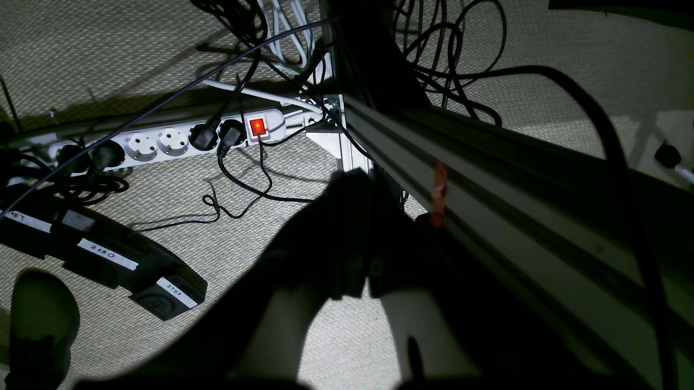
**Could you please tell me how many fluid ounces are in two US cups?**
Two US cups contain 16 US fluid ounces.

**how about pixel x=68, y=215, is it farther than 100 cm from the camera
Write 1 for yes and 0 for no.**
0

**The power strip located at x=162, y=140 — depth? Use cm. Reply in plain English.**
44.8 cm or so.

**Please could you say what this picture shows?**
It shows a dimly lit floor area with a power strip, tangled cables and labelled black devices beside a long grey structure.

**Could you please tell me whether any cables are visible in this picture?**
Yes, there are several.

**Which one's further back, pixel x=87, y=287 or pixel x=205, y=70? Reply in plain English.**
The farther one is pixel x=87, y=287.

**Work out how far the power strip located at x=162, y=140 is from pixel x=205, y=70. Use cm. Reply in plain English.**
I'd say 13.1 cm.

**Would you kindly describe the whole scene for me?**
A white power strip with several plugs and a glowing red switch lies on a textured grey floor, surrounded by tangled black and white cables. Black devices with white labels sit at the lower left, and a long grey panel-like structure with a small reddish piece on it runs diagonally across the right. Dark, out-of-focus shapes, probably part of the gripper, reach up from the bottom centre.

